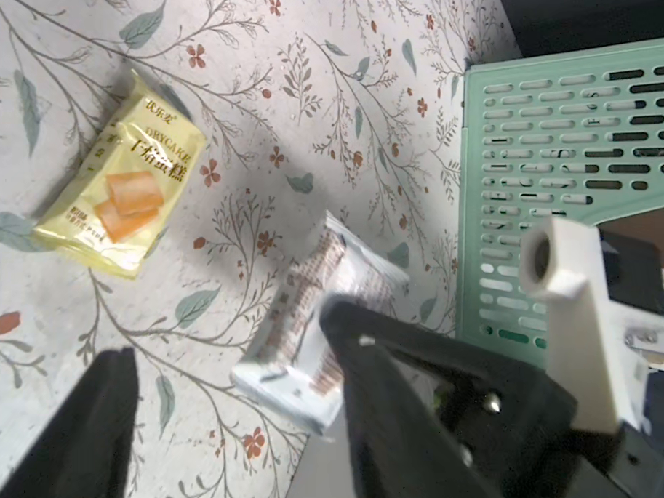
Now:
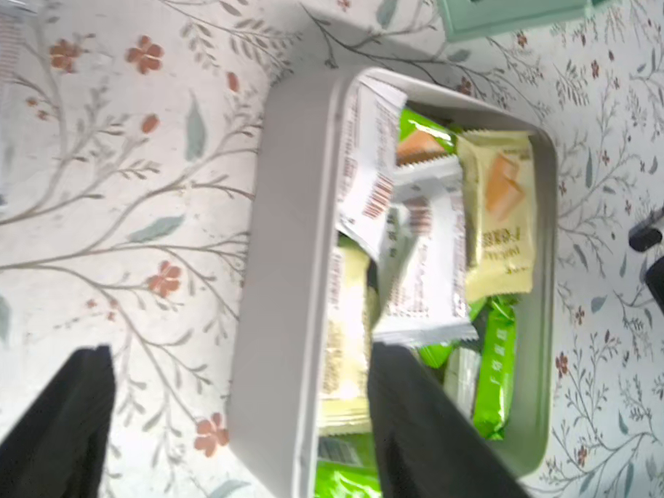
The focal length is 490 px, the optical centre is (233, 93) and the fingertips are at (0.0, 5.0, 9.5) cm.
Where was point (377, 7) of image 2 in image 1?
[421, 303]
